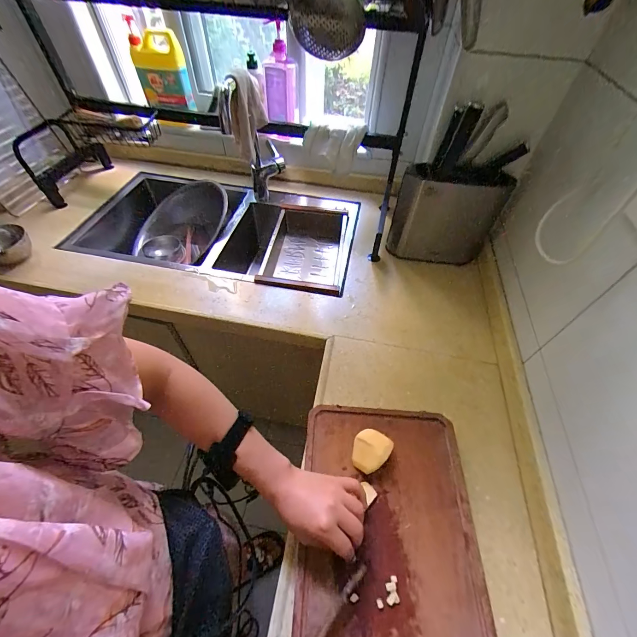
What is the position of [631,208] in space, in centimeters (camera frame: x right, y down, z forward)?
(36.6, -12.9, 35.7)

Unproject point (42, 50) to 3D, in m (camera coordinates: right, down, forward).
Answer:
(-0.714, -0.694, 0.789)

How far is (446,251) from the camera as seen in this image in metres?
0.750

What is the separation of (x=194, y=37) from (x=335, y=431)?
1096 millimetres

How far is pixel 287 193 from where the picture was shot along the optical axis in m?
0.967

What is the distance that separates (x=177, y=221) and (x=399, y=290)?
31.31 inches

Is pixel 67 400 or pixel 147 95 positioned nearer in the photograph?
pixel 67 400

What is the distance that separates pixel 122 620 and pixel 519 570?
468 mm

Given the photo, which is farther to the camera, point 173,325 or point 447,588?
point 173,325

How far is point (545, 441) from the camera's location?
485 millimetres

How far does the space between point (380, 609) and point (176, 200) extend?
43.28 inches

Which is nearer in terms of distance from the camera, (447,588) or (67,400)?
(67,400)

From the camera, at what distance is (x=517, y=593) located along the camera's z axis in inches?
15.58

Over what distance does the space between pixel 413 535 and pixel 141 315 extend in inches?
25.58

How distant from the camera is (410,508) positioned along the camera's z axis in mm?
433

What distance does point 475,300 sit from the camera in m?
0.696

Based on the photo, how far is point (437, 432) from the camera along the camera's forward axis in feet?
1.628

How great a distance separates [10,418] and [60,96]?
1.106 metres

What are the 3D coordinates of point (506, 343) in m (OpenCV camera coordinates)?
(0.372, 0.049, 0.604)

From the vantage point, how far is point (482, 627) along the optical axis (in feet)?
1.180

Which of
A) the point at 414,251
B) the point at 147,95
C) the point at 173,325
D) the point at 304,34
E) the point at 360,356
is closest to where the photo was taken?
the point at 304,34

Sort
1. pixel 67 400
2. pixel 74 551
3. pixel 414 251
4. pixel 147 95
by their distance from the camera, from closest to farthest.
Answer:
pixel 74 551, pixel 67 400, pixel 414 251, pixel 147 95

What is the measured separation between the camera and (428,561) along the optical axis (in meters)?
0.396
